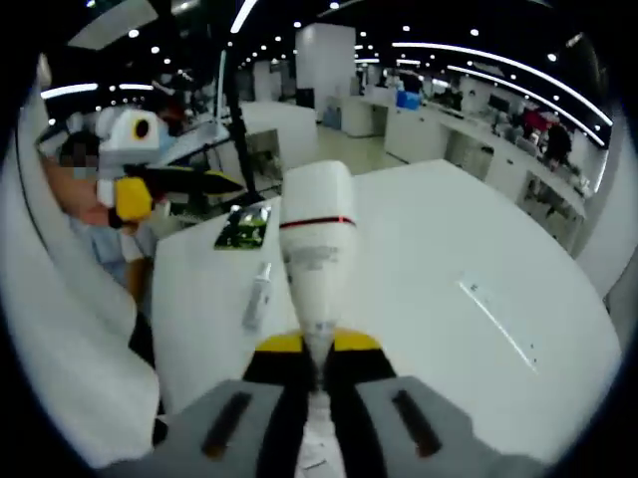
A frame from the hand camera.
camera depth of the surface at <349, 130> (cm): 340.7
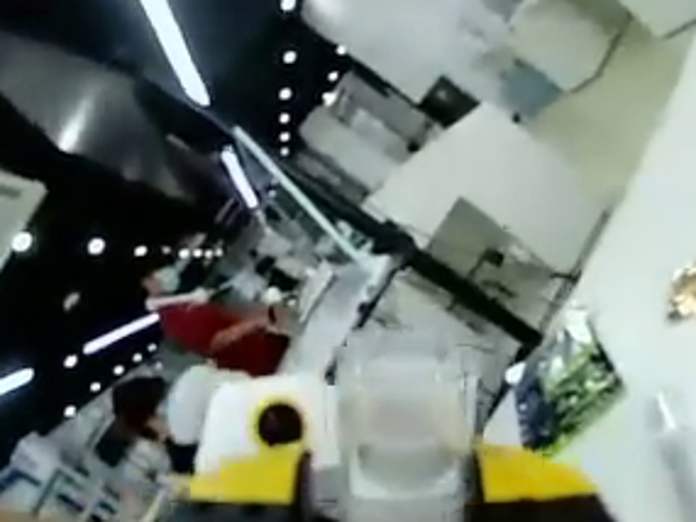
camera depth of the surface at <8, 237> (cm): 262.1
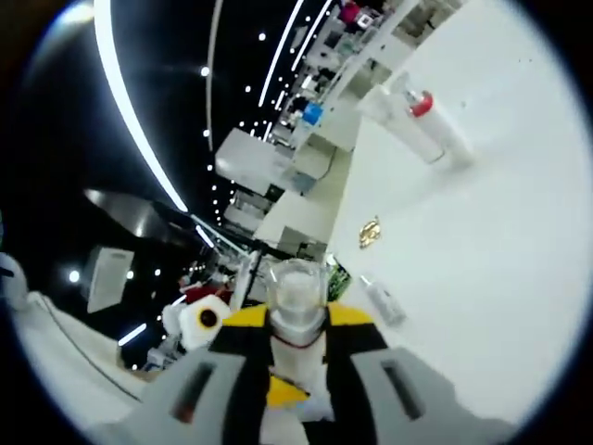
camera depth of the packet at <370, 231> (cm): 41.7
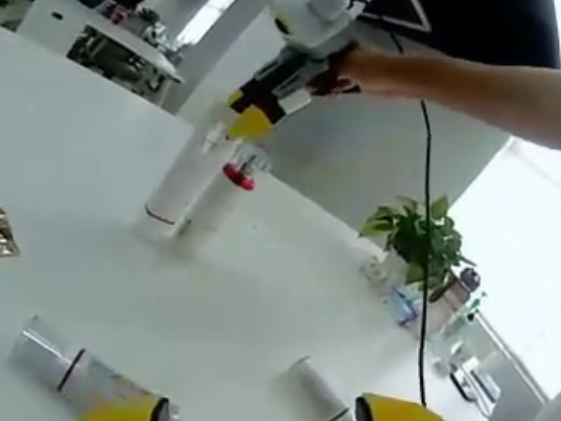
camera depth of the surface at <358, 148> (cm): 312.2
